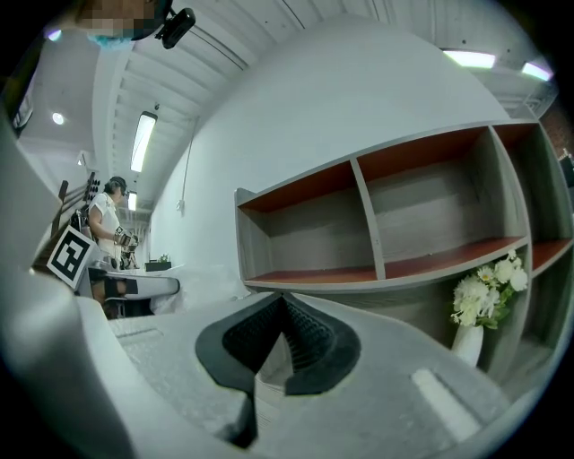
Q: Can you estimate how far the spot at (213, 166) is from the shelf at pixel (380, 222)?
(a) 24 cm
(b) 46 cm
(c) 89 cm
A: c
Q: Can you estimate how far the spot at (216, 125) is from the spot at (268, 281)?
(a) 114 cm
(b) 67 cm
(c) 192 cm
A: a
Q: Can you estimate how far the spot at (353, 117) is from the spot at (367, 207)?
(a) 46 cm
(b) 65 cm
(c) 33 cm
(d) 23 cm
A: c
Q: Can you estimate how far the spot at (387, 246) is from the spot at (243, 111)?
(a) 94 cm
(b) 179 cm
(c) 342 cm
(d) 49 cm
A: a
